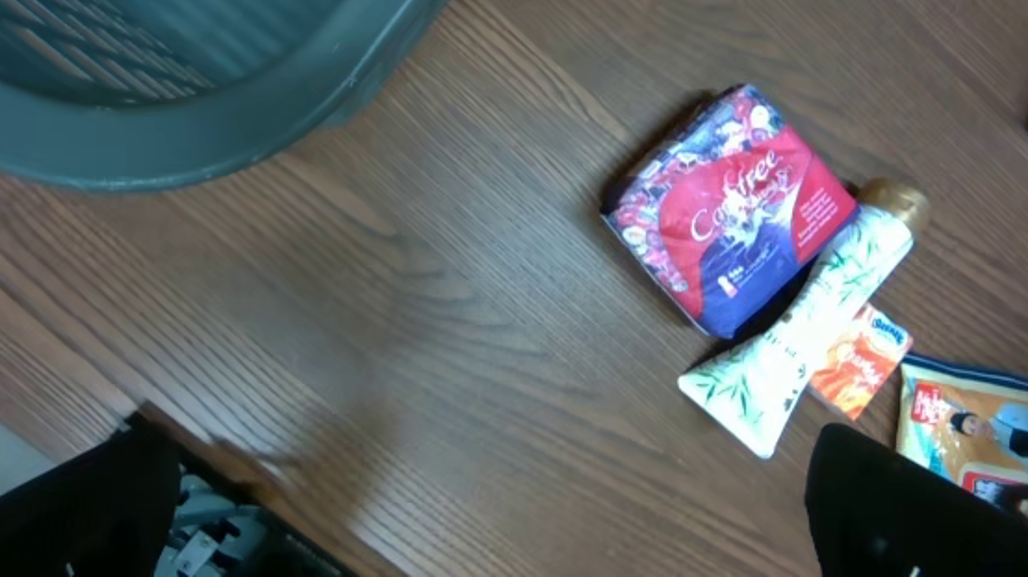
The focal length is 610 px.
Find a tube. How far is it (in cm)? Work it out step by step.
Position in the image: (746, 384)
Opposite edges: (720, 421), (916, 190)
Size in the image = sqrt((916 - 720)**2 + (421 - 190)**2) = 303 px
Actual size ~ 21.6 cm
Distance from the camera = focal length * actual size / size in the image = 610 * 21.6 / 303 = 43.5 cm
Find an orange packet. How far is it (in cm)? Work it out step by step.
Position in the image: (871, 347)
Opposite edges: (828, 404), (890, 321)
Size in the image = sqrt((890 - 828)**2 + (404 - 321)**2) = 104 px
Actual size ~ 7.4 cm
Distance from the camera = focal length * actual size / size in the image = 610 * 7.4 / 104 = 43.4 cm
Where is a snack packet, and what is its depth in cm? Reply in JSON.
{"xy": [986, 427], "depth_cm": 47.6}
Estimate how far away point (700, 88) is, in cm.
43.6
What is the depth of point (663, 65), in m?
0.432
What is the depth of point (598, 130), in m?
0.428
